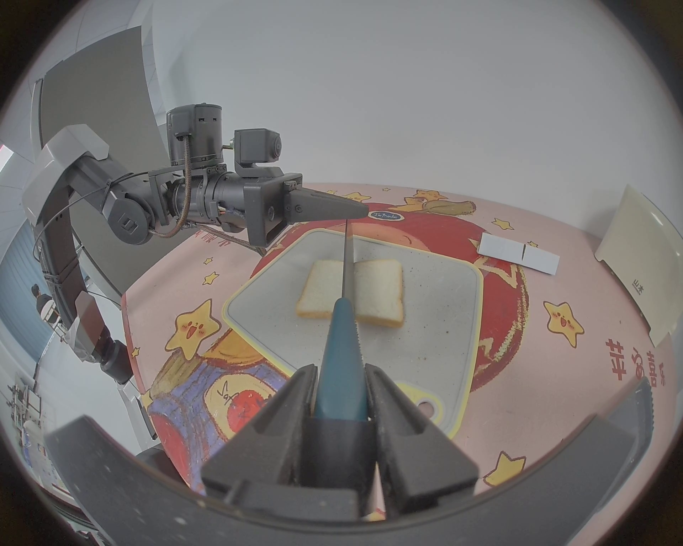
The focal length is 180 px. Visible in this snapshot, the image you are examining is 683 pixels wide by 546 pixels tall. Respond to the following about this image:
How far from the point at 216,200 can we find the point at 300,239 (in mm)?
155

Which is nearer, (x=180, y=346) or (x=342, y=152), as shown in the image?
(x=180, y=346)

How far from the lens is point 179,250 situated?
0.36 meters

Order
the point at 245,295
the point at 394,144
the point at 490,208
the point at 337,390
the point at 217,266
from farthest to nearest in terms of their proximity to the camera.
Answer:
the point at 394,144 > the point at 490,208 > the point at 217,266 > the point at 245,295 > the point at 337,390

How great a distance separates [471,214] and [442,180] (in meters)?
0.13

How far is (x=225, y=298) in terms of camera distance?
0.22 m

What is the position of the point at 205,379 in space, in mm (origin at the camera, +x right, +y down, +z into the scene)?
(-132, 104, 140)

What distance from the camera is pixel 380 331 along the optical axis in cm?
15.7

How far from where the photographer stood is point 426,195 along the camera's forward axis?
0.37 meters

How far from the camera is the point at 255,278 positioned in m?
0.23

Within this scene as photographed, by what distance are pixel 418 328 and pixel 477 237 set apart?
194 millimetres

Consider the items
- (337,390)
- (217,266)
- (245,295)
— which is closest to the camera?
(337,390)

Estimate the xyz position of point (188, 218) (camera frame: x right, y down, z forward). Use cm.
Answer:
(-15.7, -5.7, 15.3)

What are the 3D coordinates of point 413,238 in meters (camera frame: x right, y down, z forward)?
(0.106, -0.051, 0.257)

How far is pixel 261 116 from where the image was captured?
1.491 feet

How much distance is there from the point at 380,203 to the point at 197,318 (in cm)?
37.3

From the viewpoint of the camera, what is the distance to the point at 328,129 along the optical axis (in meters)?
0.41

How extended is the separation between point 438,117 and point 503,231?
264 mm

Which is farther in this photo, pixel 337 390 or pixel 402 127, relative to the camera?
pixel 402 127

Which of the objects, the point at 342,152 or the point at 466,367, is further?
the point at 342,152

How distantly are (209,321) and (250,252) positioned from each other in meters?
0.13

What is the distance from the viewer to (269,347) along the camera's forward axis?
0.523ft

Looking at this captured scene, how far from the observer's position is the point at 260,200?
12.1 centimetres
